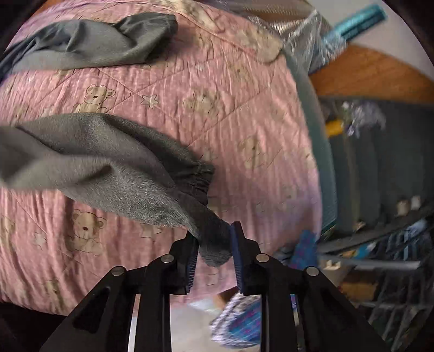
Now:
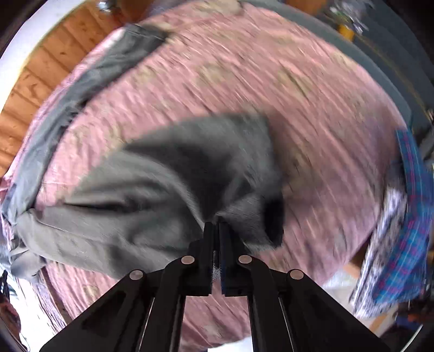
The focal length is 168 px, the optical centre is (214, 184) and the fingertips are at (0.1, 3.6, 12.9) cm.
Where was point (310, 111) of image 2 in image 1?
[247, 182]
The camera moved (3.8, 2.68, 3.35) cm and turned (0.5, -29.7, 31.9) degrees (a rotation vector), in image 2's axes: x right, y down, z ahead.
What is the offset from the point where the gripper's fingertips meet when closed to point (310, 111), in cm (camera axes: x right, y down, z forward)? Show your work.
Match in image 1: (247, 182)
Lens distortion: too large to triangulate
Estimated depth ≈ 16.4 cm
Right of the camera ≈ 11.7 cm
Down from the camera ≈ -8.8 cm
Offset = (right, down, depth) - fingertips = (11.7, -8.8, 16.4) - (0.1, 3.6, 12.9) = (11.6, -12.4, 3.5) cm
Between the fingers? no
